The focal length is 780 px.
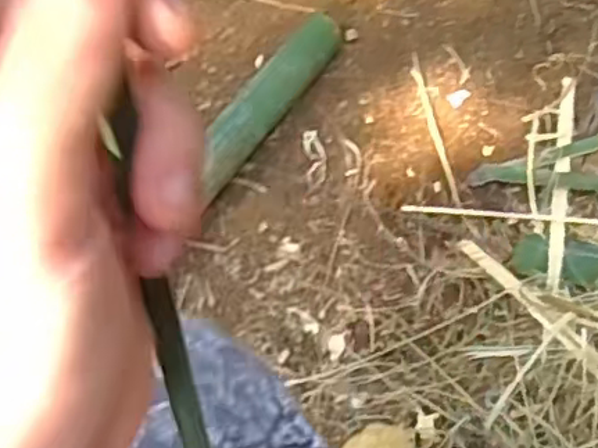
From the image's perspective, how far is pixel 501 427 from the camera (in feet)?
2.403

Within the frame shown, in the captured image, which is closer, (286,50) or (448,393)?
(448,393)

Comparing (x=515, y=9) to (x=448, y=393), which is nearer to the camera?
(x=448, y=393)

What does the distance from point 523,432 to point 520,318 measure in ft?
0.401

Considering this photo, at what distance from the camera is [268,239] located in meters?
0.896

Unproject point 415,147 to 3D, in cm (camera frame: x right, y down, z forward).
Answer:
(14.1, -9.1, 92.3)

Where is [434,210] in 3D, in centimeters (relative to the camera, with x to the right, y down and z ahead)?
(15.7, -1.6, 88.3)

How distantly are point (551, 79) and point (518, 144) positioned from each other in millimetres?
97

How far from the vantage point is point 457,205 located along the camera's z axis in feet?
2.888

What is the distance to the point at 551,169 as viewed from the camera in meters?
0.847

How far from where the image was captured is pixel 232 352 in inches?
14.53

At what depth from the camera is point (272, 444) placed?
372mm

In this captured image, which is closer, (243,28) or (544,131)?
(544,131)

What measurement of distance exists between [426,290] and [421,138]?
0.210 meters

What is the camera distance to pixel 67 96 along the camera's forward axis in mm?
150

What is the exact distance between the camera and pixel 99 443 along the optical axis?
0.581 ft

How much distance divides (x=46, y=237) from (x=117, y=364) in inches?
1.33

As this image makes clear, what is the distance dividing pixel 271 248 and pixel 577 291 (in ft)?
1.111

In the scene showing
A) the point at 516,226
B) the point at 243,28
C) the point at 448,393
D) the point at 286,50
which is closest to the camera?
the point at 448,393

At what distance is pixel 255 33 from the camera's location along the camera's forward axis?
3.452 feet

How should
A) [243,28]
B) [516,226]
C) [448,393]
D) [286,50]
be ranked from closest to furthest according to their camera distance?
[448,393]
[516,226]
[286,50]
[243,28]

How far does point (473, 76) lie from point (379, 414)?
1.404 feet

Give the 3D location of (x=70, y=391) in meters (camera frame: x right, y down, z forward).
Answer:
(-0.041, 0.031, 0.154)
